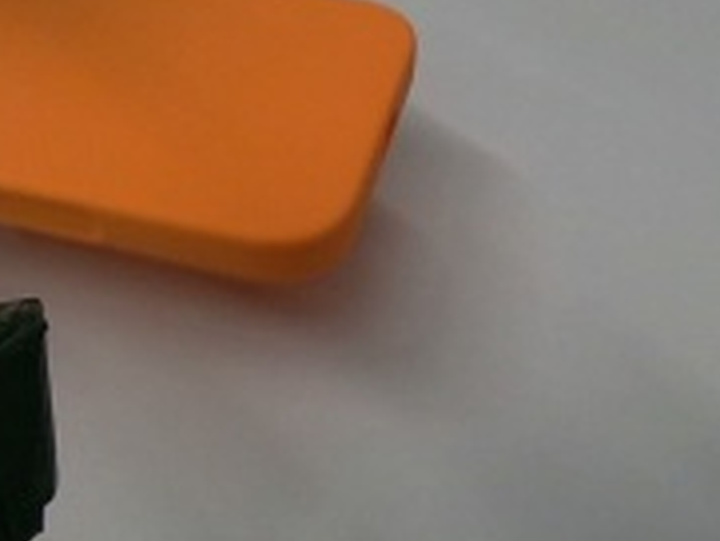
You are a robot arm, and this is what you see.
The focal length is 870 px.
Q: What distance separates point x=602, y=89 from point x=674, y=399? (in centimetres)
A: 9.8 centimetres
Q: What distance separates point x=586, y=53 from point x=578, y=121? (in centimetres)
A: 3.0 centimetres
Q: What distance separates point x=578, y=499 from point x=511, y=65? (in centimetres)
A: 12.9 centimetres
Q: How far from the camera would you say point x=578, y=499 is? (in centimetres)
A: 15.8 centimetres
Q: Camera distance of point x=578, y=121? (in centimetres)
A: 22.5 centimetres
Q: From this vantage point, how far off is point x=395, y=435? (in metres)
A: 0.168 metres
